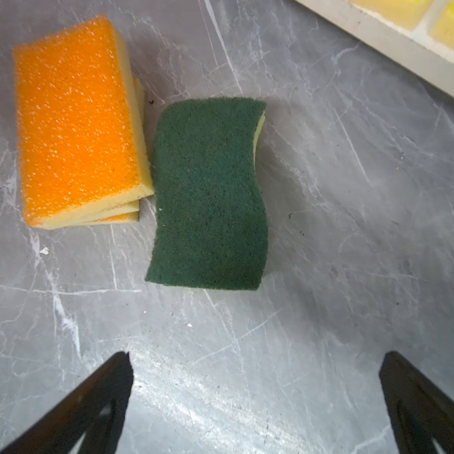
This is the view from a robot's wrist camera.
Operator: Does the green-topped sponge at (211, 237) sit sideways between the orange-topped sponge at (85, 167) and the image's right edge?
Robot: Yes
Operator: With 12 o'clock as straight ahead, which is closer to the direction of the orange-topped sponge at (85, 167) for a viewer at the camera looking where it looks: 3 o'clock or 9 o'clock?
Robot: 9 o'clock
